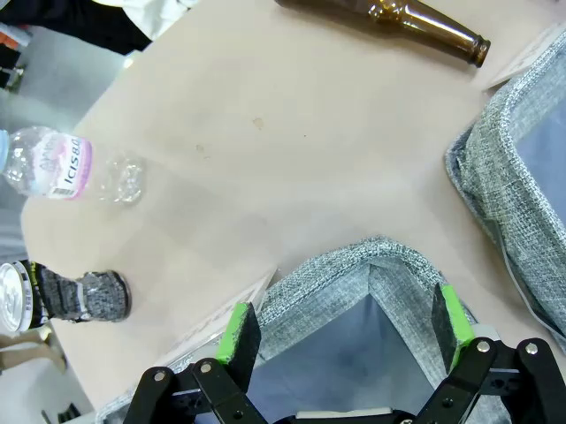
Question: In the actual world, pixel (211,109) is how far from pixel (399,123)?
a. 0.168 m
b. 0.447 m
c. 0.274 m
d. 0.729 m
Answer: a

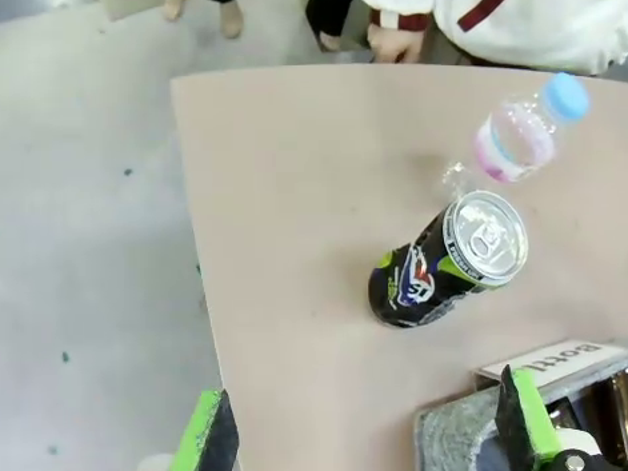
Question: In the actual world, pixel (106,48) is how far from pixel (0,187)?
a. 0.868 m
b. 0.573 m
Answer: b

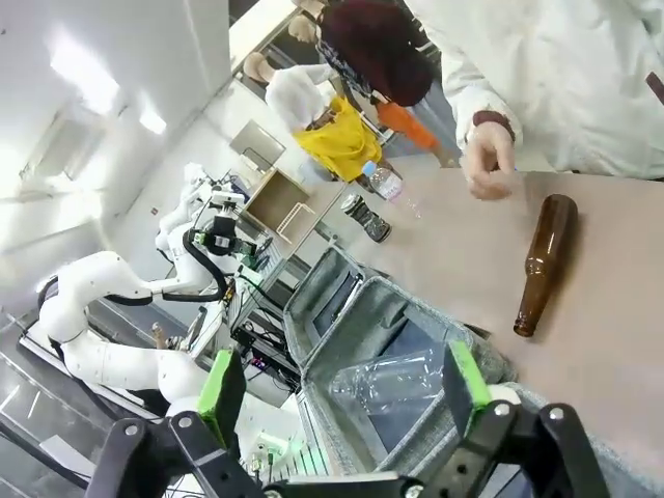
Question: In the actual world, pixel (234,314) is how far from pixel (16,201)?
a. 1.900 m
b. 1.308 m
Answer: a

